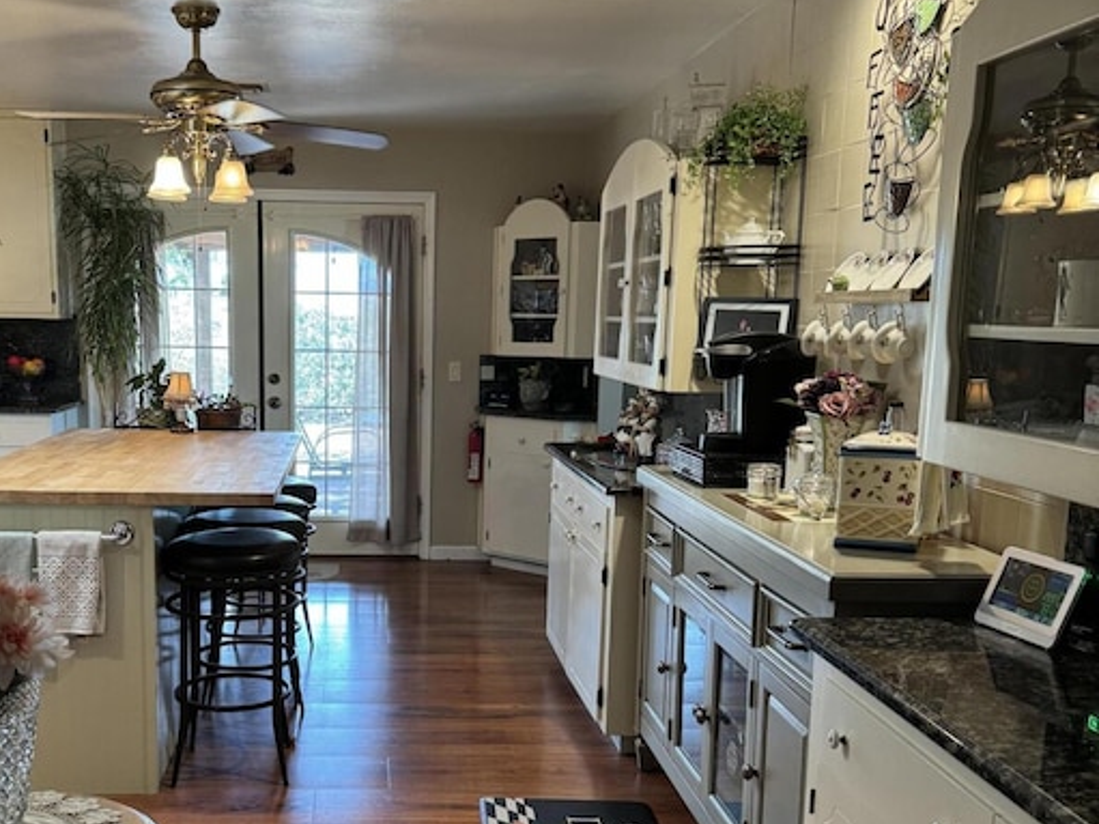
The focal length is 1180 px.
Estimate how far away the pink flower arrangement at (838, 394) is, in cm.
287.1
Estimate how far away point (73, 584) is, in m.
3.496
